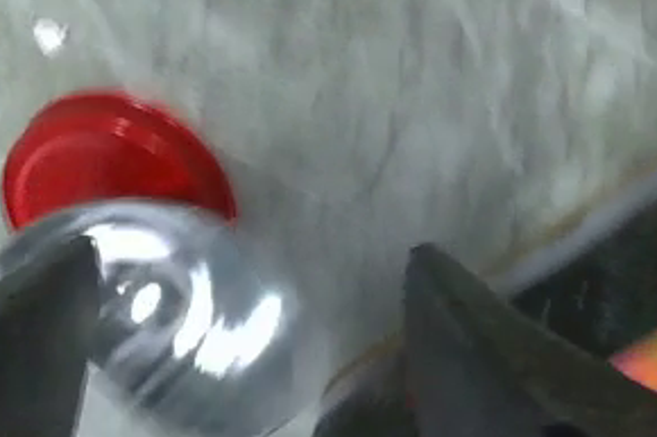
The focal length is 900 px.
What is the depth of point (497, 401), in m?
0.096
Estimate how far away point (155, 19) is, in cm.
21.7
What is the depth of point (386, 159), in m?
0.218
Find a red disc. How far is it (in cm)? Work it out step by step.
Location: (96, 143)
Endpoints: (6, 161), (209, 152)
Apparent span = √((209 − 6)² + (161 − 152)²) = 203 px
Actual span ≈ 5.5 cm
Depth = focal length × actual span ÷ apparent span = 900 × 5.5 ÷ 203 = 24.4 cm
